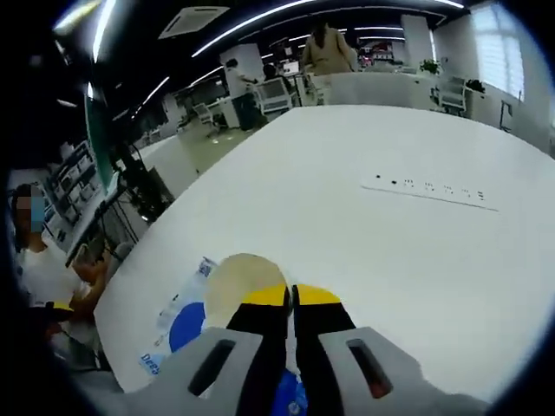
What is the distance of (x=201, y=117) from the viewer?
12.335ft

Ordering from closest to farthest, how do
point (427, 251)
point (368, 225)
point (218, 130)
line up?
point (427, 251) → point (368, 225) → point (218, 130)

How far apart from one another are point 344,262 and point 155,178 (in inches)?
73.73

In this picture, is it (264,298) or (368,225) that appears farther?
(368,225)

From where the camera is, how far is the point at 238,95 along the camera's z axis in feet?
9.75

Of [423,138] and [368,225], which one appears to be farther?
[423,138]

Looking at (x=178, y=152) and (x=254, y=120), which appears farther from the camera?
(x=254, y=120)

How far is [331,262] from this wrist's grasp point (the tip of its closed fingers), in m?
0.10

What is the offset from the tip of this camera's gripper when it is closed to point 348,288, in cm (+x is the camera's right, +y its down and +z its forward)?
(5.9, 4.2, 5.7)

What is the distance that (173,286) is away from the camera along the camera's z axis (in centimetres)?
23.8

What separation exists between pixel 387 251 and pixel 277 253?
148mm

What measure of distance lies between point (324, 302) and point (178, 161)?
1942 millimetres

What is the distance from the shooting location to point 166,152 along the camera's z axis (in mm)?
1481

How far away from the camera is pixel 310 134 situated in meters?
0.53

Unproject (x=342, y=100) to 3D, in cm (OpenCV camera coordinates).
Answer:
(29.2, -53.8, 81.6)

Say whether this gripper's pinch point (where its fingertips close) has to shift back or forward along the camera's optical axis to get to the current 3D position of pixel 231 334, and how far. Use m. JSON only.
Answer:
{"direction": "back", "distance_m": 0.073}

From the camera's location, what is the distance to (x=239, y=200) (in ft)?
1.20

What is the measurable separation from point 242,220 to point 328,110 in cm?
64.2

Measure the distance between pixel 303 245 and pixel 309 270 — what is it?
0.04m

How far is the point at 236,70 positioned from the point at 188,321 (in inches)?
143.93

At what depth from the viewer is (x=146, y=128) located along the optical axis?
3441 millimetres

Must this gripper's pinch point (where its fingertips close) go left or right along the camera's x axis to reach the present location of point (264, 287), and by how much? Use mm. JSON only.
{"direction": "left", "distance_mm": 26}

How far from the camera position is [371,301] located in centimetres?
16.4

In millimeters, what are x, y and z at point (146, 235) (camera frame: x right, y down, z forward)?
(-358, 83, 366)

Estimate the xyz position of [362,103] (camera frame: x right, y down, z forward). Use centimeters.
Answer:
(38.5, -50.6, 77.4)

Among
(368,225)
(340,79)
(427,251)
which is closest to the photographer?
(427,251)

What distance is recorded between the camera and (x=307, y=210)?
11.63 inches
